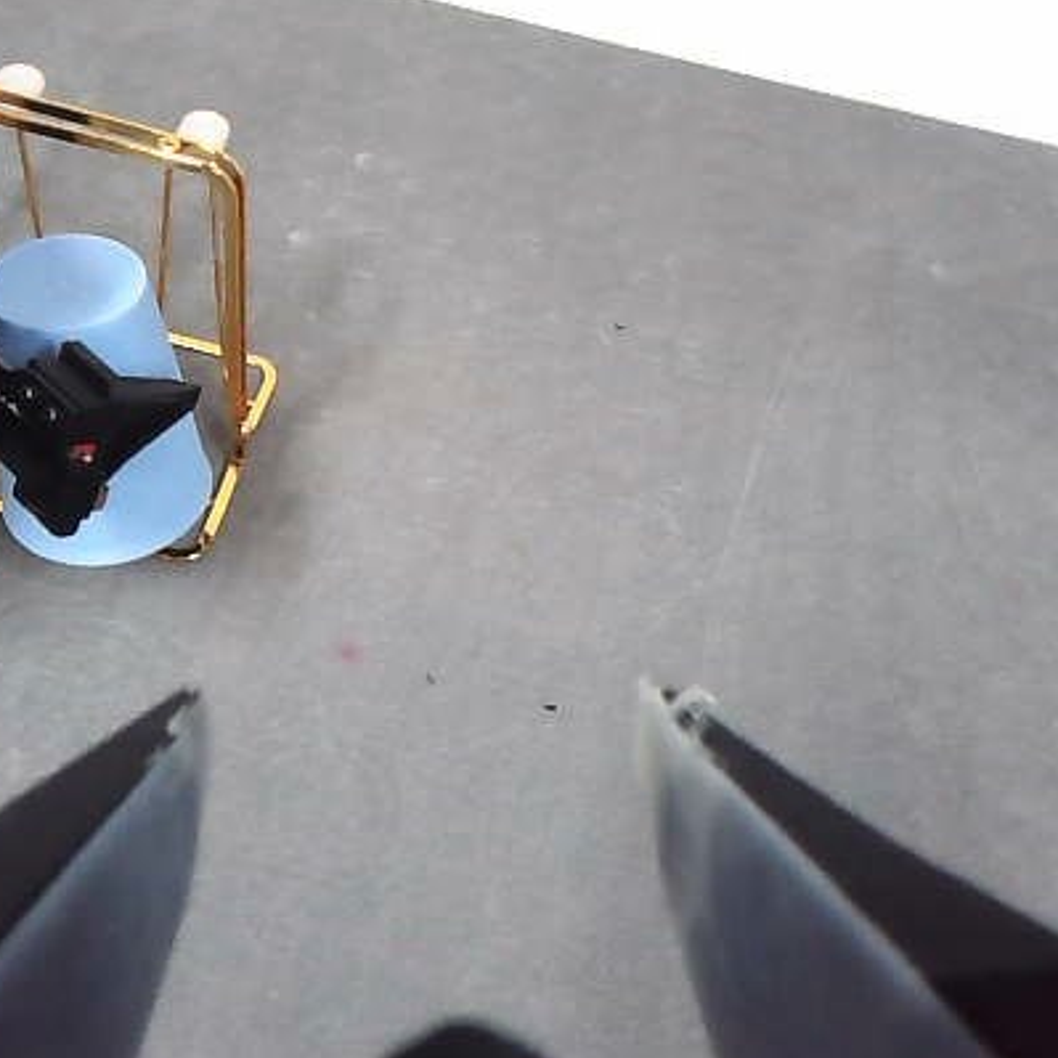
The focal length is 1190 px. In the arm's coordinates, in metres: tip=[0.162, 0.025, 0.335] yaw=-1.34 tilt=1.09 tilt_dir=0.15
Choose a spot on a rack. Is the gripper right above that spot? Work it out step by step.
Rack: pixel (232, 232)
Going straight down, the gripper lands: below the image
Gap right in the image ~ -0.053 m
Gap up in the image ~ 0.294 m
Image right, in the arm's axes = (cos(yaw), sin(yaw)) = (cos(-1.34), sin(-1.34)) = (0.229, -0.973)
Image up, in the arm's axes = (-sin(yaw), cos(yaw)) = (0.973, 0.229)
Move = gap right * image right + gap up * image up = -0.053 * (0.229, -0.973) + 0.294 * (0.973, 0.229) = (0.274, 0.119) m
New position = tip + move = (0.162, 0.025) + (0.274, 0.119) = (0.436, 0.144) m
Distance to move = sqrt(0.274**2 + 0.119**2) = 0.299 m
Lined up (within 0.02 m)? 0.299 >= 0.02, so no
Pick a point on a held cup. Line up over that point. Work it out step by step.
Held cup: pixel (67, 287)
Going straight down, the gripper lands: below the image
Gap right in the image ~ -0.095 m
Gap up in the image ~ 0.218 m
Image right, in the arm's axes = (cos(yaw), sin(yaw)) = (cos(-1.34), sin(-1.34)) = (0.229, -0.973)
Image up, in the arm's axes = (-sin(yaw), cos(yaw)) = (0.973, 0.229)
Move = gap right * image right + gap up * image up = -0.095 * (0.229, -0.973) + 0.218 * (0.973, 0.229) = (0.190, 0.142) m
New position = tip + move = (0.162, 0.025) + (0.190, 0.142) = (0.352, 0.167) m
Distance to move = sqrt(0.190**2 + 0.142**2) = 0.237 m
Already lined up (within 0.02 m)? 0.237 >= 0.02, so no
